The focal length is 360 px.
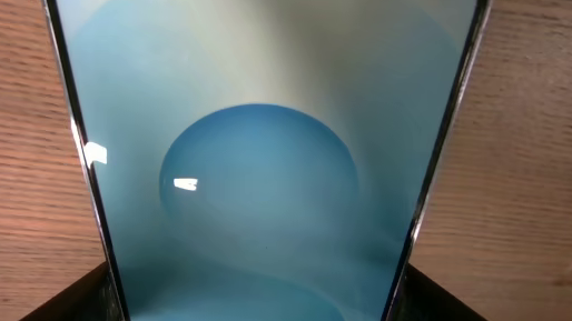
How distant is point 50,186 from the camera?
0.111m

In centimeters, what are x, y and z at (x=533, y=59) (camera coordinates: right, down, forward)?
(7.4, -3.0, 11.2)

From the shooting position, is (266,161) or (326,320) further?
(326,320)

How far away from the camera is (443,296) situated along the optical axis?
0.248 ft

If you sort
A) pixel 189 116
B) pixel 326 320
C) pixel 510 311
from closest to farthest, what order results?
pixel 189 116 → pixel 326 320 → pixel 510 311

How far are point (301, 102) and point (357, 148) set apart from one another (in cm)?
1.5

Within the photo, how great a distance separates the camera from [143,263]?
77 millimetres

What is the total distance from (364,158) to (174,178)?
0.037 metres

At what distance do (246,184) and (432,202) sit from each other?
3.57 inches

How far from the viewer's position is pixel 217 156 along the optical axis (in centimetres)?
6.7

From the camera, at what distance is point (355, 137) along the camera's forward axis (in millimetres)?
69

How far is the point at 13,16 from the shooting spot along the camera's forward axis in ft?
0.279

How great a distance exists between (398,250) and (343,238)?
0.013 meters

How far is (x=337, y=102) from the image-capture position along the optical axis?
0.065 metres

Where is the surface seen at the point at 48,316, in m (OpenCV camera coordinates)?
(-0.042, 0.028, 0.061)

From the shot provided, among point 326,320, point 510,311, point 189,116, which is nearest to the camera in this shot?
point 189,116

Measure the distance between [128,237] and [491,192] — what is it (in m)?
0.127

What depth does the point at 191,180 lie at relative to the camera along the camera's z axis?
0.226 ft

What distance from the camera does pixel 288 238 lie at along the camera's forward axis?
0.078 metres

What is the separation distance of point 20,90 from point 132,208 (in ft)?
0.189

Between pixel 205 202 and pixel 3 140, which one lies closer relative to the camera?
pixel 205 202

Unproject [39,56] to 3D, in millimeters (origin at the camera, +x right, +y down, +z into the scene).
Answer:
(-66, -28, 91)
